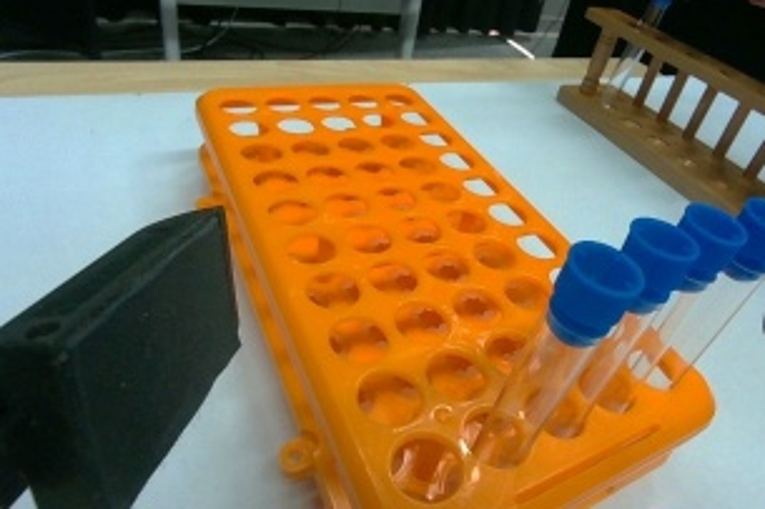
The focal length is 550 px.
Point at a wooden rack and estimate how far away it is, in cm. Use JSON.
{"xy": [693, 164], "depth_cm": 41.5}
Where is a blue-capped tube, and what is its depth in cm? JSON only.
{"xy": [598, 287], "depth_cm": 10.6}
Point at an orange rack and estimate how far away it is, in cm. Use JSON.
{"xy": [400, 251], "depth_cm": 20.6}
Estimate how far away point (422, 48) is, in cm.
238.6
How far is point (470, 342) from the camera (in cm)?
17.7
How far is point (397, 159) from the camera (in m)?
0.26
